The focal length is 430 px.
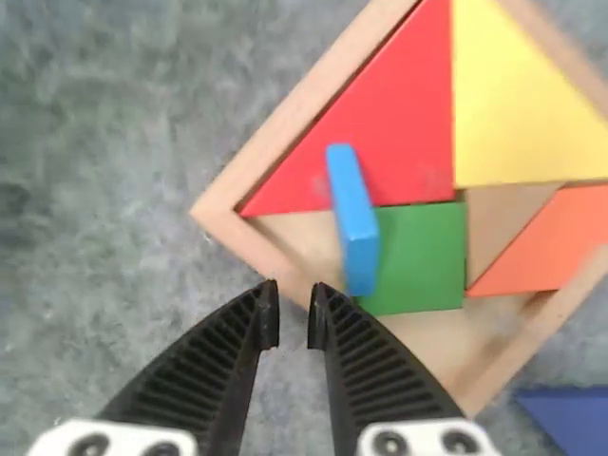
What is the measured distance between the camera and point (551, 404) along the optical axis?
160 mm

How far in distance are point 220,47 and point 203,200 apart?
1.92 inches

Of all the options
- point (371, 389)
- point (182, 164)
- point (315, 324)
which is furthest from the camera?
point (182, 164)

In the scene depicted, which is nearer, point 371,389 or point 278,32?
point 371,389

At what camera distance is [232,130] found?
5.53 inches

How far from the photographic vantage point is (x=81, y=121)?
135mm

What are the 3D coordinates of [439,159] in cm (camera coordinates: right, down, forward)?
(4.5, -2.0, 13.9)

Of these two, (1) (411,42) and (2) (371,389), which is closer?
(2) (371,389)

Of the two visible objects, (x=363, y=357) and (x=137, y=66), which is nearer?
(x=363, y=357)

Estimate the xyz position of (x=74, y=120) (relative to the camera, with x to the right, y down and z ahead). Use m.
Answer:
(-0.070, -0.032, 0.135)

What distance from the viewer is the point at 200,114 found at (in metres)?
0.139

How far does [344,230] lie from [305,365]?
61mm

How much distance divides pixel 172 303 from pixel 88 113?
6.6 cm

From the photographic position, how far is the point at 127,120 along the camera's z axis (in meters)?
0.136

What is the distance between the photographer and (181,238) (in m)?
0.143

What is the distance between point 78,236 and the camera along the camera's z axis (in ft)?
0.458

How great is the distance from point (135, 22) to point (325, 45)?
2.33 inches

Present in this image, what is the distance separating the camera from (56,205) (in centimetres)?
13.7

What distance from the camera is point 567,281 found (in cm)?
15.0

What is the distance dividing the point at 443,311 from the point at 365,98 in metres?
0.080

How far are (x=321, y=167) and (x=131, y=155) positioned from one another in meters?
0.061

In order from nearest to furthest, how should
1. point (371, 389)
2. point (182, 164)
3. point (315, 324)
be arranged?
point (371, 389)
point (315, 324)
point (182, 164)

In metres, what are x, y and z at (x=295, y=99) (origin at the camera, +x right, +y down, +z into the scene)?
(-0.001, -0.038, 0.132)
